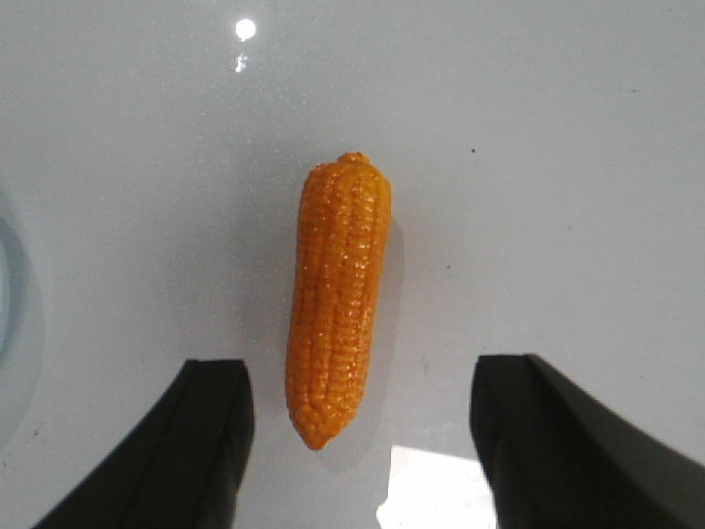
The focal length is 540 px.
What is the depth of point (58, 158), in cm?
29.6
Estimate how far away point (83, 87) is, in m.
0.302
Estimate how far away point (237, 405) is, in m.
0.099
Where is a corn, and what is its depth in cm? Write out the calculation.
Pixel: (346, 197)
Opposite edges: (325, 443), (350, 153)
Apparent size = √((350 - 325)² + (443 - 153)²) = 291 px
True size ≈ 13.6 cm
Distance from the camera = focal length · true size / apparent size = 540 · 13.6 / 291 = 25.2 cm
